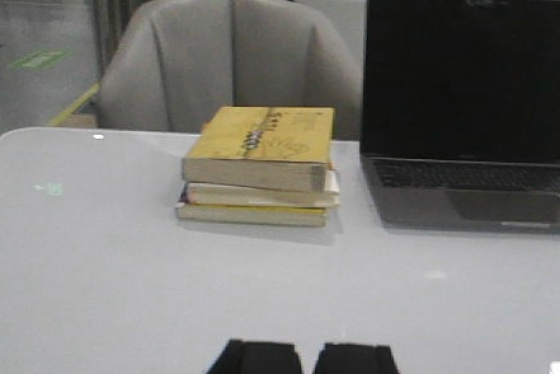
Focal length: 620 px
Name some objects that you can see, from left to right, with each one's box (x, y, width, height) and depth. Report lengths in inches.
1. yellow book: [175, 200, 151, 26], 25.0 in
2. yellow book: [182, 106, 152, 86], 25.7 in
3. yellow book: [185, 169, 154, 40], 24.8 in

